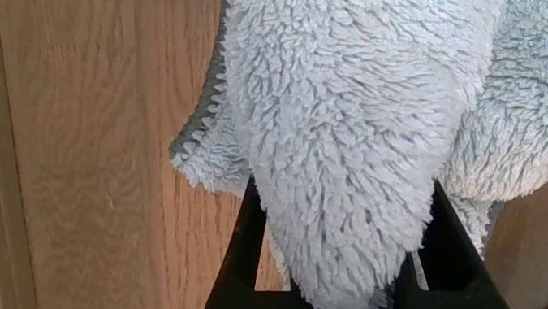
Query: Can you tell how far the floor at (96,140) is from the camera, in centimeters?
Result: Around 49.4 cm
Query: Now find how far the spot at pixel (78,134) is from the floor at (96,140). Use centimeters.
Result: Around 1.7 cm
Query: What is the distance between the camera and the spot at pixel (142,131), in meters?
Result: Around 0.491 m
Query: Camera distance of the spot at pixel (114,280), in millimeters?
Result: Around 558 mm
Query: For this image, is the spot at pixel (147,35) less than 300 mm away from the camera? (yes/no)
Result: No
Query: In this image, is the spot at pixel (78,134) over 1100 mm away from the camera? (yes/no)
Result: No
